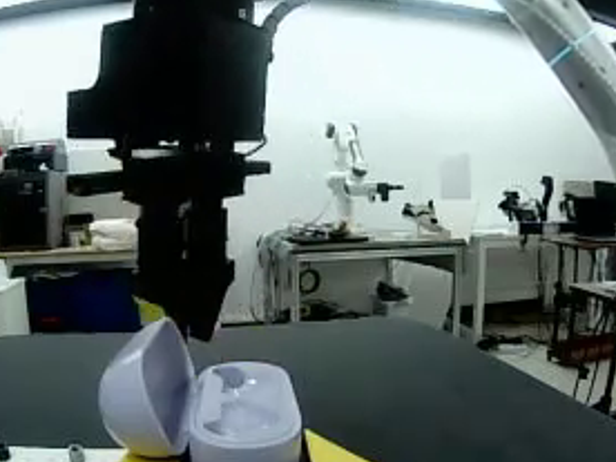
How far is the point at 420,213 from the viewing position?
8.552ft

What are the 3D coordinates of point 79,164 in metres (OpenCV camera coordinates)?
(-1.489, -0.460, 2.822)

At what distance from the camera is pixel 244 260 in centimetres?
306.0

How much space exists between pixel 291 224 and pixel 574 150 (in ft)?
8.239

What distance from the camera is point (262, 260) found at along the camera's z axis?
290.4 centimetres

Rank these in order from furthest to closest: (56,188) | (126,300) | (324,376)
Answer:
1. (126,300)
2. (56,188)
3. (324,376)

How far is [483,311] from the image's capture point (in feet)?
10.987

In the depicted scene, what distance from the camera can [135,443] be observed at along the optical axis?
0.093m

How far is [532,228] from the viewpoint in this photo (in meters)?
2.843

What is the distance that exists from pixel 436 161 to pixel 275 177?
115.9cm

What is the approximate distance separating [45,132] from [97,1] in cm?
103.6

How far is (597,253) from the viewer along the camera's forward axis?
289.8 centimetres

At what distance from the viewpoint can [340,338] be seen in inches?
25.06

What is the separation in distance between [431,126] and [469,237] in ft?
3.012

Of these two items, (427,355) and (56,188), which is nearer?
(427,355)

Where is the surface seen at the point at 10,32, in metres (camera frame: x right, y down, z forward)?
(-2.141, -1.524, 2.753)

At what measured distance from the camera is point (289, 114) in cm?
310.5

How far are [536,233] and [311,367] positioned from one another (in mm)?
2678

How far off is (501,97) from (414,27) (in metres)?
0.856

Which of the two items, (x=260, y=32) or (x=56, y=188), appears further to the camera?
(x=56, y=188)

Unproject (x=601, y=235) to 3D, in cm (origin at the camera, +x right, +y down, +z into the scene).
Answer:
(182.8, 0.0, 251.7)

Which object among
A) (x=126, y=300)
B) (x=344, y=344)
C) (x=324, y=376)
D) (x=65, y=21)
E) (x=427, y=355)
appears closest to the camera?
(x=324, y=376)

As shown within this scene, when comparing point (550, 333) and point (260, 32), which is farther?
point (550, 333)
